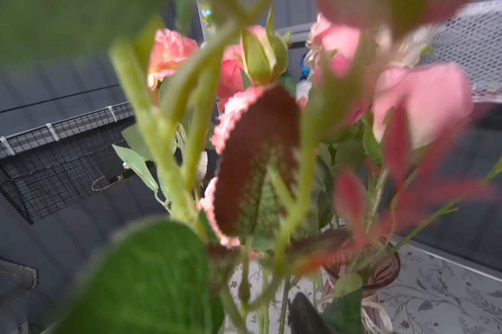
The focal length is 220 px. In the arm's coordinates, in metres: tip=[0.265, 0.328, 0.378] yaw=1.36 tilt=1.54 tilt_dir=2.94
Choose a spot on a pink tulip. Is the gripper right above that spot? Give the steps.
Pink tulip: pixel (430, 90)
Spot straight below the gripper: below the picture
Error right in the picture ≈ 0.114 m
Error up in the picture ≈ 0.068 m
Picture right, in the arm's axes = (cos(yaw), sin(yaw)) = (cos(1.36), sin(1.36)) = (0.209, 0.978)
Picture up, in the arm's axes = (-sin(yaw), cos(yaw)) = (-0.978, 0.209)
Move = error right × picture right + error up × picture up = 0.114 × (0.209, 0.978) + 0.068 × (-0.978, 0.209) = (-0.043, 0.126) m
New position = tip + move = (0.265, 0.328) + (-0.043, 0.126) = (0.222, 0.454) m
Length of the move = √((-0.043)² + 0.126²) = 0.133 m
Lined up (within 0.02 m)? 0.133 ≥ 0.02, so no
